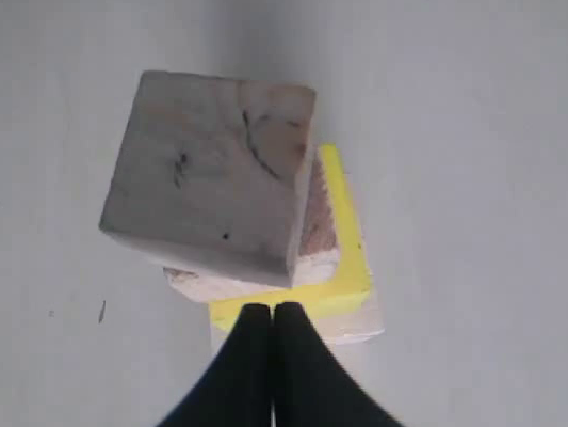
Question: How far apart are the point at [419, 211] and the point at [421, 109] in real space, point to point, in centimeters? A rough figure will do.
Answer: Approx. 8 centimeters

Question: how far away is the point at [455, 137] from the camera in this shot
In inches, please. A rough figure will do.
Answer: Approx. 14 inches

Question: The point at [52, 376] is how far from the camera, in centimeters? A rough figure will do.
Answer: Approx. 32 centimeters

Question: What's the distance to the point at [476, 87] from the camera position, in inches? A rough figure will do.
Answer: Approx. 15 inches

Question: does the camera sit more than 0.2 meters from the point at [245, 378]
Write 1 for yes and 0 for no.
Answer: 0

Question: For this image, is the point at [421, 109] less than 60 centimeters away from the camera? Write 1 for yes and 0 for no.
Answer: 1

